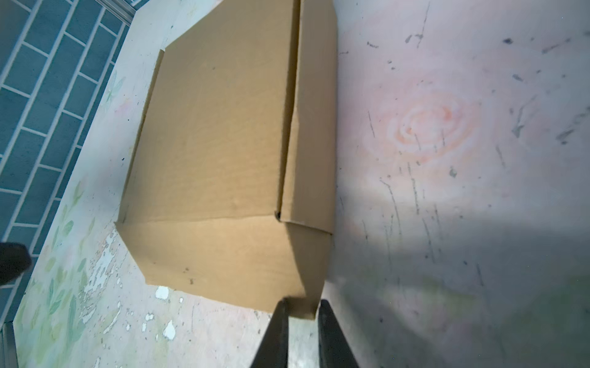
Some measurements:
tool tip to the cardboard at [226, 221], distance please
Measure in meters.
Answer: 0.050m
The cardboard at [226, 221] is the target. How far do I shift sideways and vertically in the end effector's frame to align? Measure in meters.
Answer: left: 0.031m; up: 0.036m
